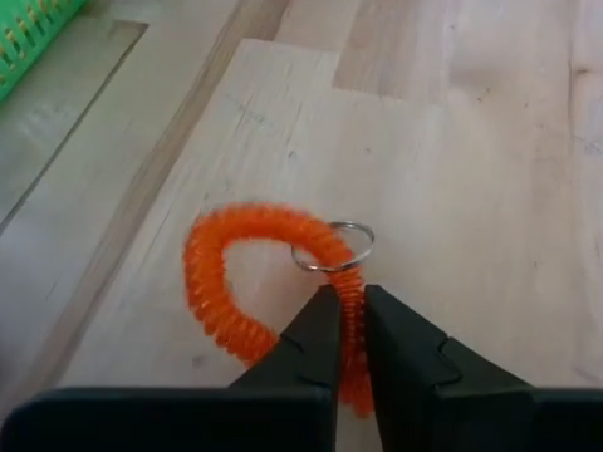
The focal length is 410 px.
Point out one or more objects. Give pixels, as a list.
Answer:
- small metal ring (336, 246)
- orange coiled band (234, 283)

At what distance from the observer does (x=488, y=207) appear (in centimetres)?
12.9

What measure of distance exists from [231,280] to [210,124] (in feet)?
0.205

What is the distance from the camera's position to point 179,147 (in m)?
0.146

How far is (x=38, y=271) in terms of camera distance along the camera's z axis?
125mm

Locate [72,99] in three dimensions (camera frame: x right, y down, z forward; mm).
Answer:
(-89, -49, 160)

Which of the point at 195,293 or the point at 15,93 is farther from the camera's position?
the point at 15,93

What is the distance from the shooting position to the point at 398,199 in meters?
0.132

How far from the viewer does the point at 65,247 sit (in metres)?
0.128

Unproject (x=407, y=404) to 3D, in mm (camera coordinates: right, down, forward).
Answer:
(18, 30, 68)

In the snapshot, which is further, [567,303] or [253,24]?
[253,24]

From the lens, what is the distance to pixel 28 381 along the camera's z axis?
10.9 centimetres

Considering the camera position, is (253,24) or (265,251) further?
(253,24)

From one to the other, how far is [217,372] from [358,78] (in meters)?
0.118

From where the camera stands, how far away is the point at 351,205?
13.1cm

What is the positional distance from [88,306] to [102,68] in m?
0.103

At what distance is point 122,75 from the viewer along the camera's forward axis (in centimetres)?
16.5

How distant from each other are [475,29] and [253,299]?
0.148 meters
